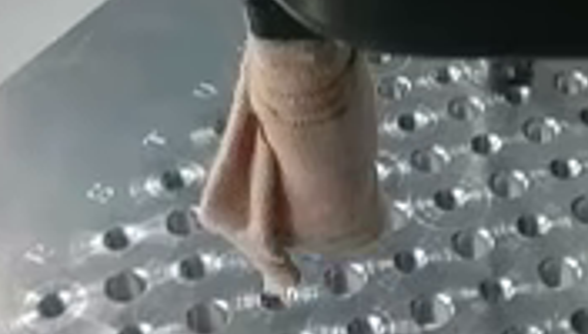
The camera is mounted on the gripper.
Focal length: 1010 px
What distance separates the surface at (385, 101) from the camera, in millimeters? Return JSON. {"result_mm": 252}
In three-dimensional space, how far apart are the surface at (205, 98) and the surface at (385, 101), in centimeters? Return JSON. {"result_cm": 4.5}
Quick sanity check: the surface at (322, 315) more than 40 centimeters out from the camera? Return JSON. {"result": false}
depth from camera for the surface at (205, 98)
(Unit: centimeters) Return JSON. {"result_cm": 26.1}
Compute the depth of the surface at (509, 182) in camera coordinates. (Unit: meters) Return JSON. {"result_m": 0.228}
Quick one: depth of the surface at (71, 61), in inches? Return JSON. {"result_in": 11.0}
